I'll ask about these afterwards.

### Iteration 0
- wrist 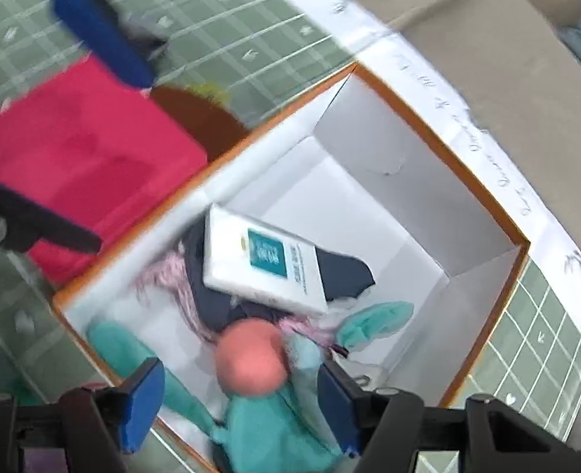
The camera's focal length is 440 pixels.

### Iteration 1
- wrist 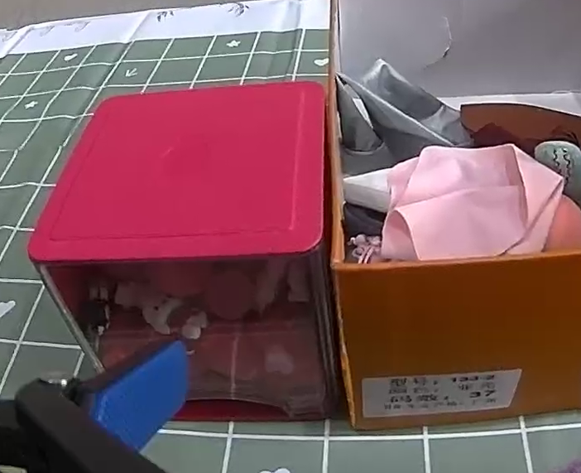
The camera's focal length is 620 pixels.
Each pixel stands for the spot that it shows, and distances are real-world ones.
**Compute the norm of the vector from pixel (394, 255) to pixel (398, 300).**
That's roughly 7.1 cm.

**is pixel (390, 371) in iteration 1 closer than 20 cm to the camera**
no

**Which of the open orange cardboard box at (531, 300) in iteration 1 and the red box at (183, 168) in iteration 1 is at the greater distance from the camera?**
The red box, I'd say.

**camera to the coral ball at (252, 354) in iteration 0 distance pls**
It's roughly 26.8 cm from the lens.

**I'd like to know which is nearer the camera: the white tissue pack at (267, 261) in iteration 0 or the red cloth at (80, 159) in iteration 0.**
The red cloth is closer to the camera.

